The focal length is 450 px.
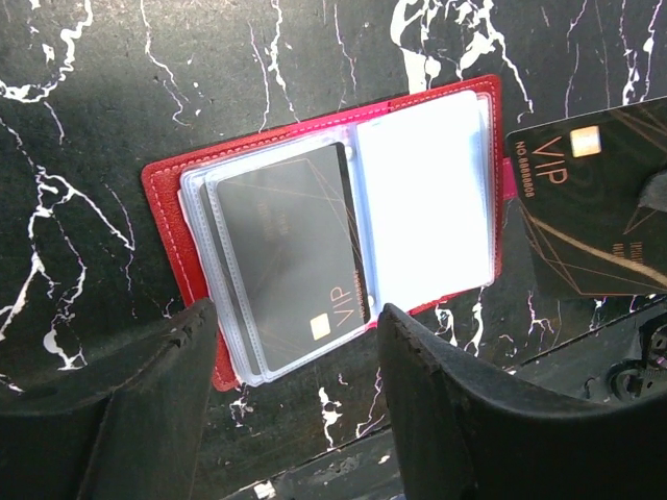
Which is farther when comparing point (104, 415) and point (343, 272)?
point (343, 272)

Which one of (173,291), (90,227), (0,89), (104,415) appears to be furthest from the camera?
(173,291)

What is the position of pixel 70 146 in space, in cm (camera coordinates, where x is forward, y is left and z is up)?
(14.5, 8.8, 3.5)

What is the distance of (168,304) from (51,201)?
58mm

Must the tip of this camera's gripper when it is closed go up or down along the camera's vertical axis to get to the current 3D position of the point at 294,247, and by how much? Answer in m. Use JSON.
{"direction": "up", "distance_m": 0.020}

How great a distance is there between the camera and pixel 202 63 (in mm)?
154

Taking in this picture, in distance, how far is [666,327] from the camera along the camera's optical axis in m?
0.345

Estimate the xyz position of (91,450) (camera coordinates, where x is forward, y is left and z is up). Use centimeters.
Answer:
(5.8, 3.2, -2.7)

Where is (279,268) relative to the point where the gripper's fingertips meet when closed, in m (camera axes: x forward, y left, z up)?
(0.028, 0.009, 0.012)

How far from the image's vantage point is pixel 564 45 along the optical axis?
0.221m

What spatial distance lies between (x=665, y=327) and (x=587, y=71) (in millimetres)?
218

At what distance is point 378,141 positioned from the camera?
0.595 feet

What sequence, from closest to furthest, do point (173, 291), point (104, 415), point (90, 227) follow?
1. point (104, 415)
2. point (90, 227)
3. point (173, 291)

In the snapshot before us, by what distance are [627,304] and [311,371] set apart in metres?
0.238

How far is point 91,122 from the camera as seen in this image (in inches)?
5.71

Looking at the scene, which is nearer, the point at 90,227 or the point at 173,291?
the point at 90,227

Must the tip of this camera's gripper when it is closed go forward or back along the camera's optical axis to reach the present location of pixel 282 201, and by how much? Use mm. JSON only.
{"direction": "forward", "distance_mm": 20}

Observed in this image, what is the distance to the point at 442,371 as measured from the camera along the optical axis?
0.086 meters

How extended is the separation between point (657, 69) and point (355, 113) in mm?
185

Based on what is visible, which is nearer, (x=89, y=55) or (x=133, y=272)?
(x=89, y=55)

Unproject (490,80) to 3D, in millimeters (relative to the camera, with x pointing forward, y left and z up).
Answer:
(206, -70, 76)

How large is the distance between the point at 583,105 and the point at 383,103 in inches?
4.78

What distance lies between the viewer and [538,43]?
0.701 ft

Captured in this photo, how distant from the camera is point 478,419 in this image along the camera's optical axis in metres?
0.064

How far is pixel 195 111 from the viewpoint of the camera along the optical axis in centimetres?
15.9

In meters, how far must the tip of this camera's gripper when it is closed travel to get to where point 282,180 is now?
0.048

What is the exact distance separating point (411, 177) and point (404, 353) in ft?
0.338
